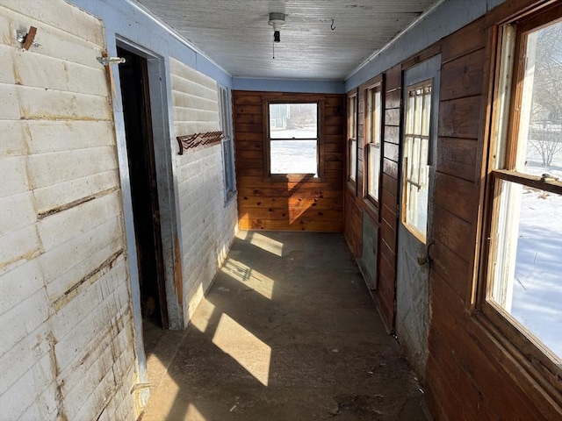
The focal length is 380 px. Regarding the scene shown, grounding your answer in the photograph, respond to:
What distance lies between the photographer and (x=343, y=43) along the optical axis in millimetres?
3248

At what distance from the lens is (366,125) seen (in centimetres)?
439

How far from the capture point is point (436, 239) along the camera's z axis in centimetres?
221

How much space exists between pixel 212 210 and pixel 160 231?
51.5 inches

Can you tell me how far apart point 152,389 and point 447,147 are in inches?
94.0

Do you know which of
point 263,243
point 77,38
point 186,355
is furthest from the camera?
point 263,243

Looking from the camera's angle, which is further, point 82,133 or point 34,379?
point 82,133

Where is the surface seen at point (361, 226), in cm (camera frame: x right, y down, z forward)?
(98, 20, 464)

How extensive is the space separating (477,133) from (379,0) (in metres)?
0.98

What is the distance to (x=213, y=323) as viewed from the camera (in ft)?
11.3

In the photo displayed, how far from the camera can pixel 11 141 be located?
1.29m

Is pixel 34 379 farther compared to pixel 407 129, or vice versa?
pixel 407 129

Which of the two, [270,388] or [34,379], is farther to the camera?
[270,388]

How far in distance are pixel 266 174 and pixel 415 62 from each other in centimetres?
386

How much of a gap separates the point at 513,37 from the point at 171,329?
3088mm

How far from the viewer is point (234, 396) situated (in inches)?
98.8

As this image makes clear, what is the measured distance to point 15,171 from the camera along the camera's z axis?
1.31m

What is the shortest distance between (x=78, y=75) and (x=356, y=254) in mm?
4027

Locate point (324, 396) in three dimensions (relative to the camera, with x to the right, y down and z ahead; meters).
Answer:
(0.29, 1.22, 2.50)

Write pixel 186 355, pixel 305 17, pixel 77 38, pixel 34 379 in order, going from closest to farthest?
pixel 34 379
pixel 77 38
pixel 305 17
pixel 186 355

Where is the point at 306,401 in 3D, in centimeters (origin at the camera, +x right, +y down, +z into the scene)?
(17, 123, 246)

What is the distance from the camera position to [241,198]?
6.32m

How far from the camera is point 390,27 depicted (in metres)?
2.70
